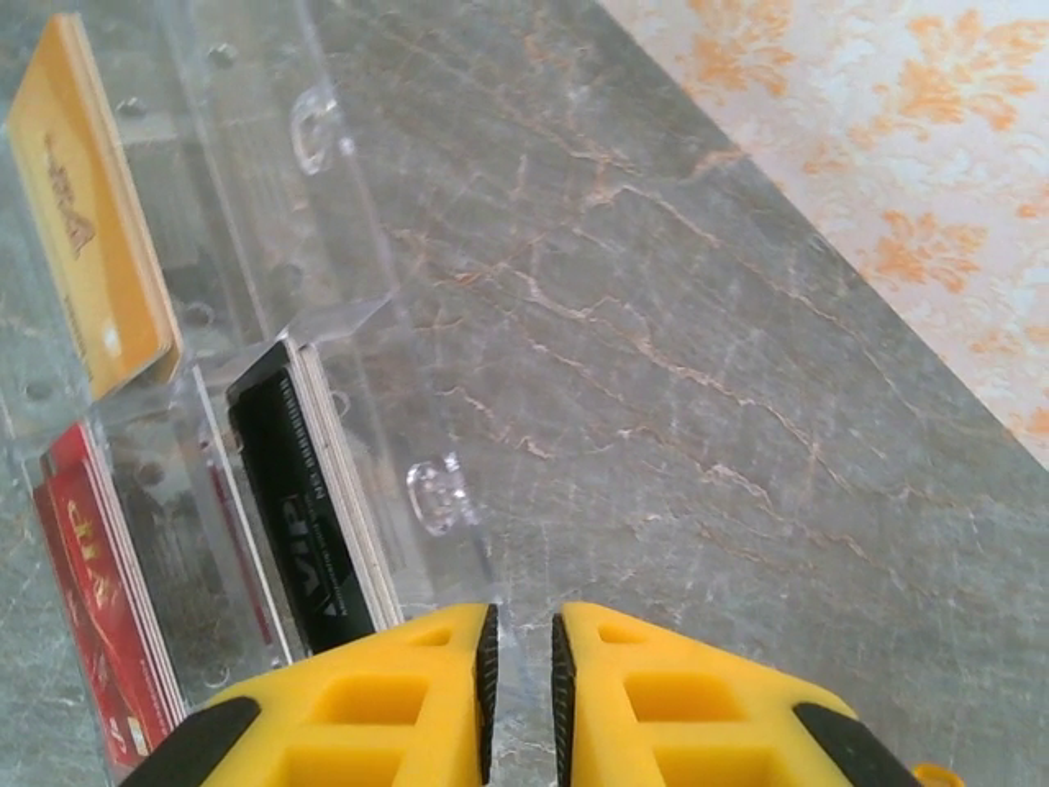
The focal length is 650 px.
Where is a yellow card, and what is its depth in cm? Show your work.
Pixel: (90, 213)
Opposite edges: (35, 51), (139, 374)
Apparent span = √((139 - 35)² + (374 - 51)²) = 339 px
True span ≈ 8.6 cm
Depth = focal length × true span / apparent span = 650 × 8.6 / 339 = 16.5 cm
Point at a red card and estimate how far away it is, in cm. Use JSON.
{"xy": [90, 607], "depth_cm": 17.8}
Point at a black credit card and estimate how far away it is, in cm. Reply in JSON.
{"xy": [304, 509], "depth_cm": 14.7}
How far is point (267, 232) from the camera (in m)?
0.235
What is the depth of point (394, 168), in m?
0.259
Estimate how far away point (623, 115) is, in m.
0.310
